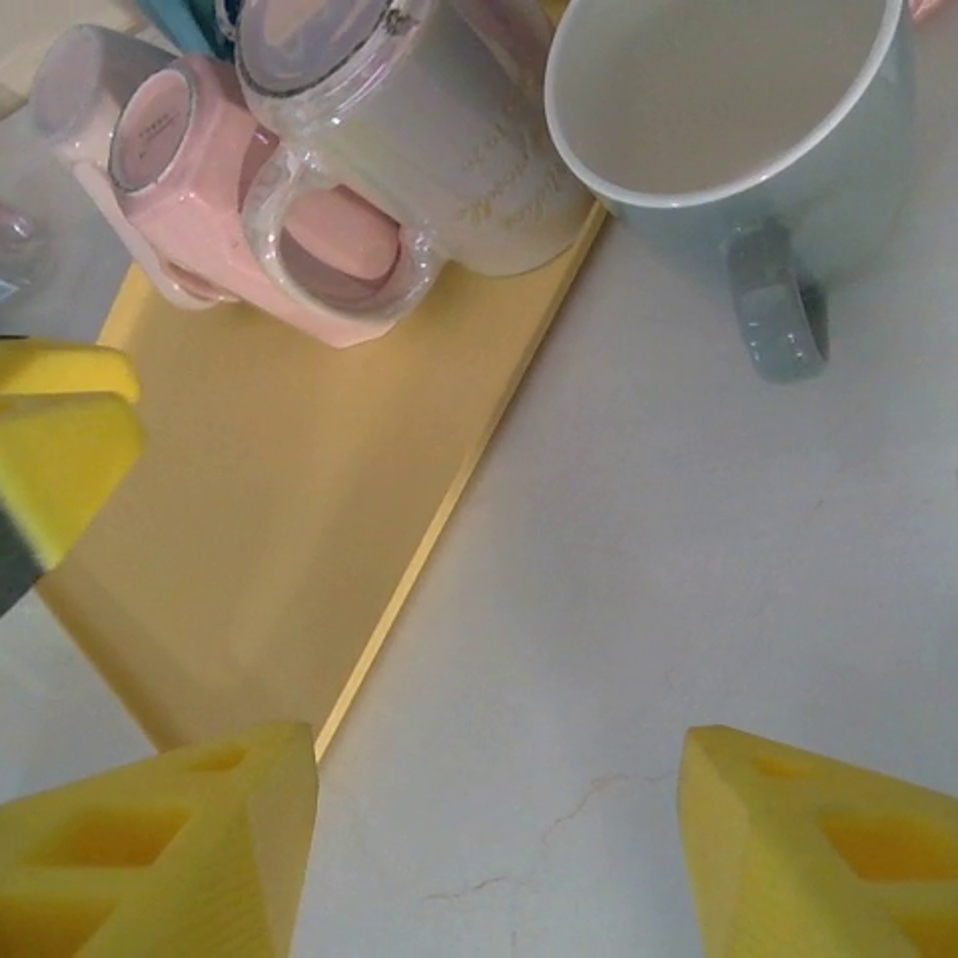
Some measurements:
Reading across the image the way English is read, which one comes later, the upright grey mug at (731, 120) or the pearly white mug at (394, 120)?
the upright grey mug
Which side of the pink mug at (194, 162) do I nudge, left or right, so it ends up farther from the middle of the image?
right
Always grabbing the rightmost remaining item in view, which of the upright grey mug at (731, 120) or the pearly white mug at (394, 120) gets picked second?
the pearly white mug
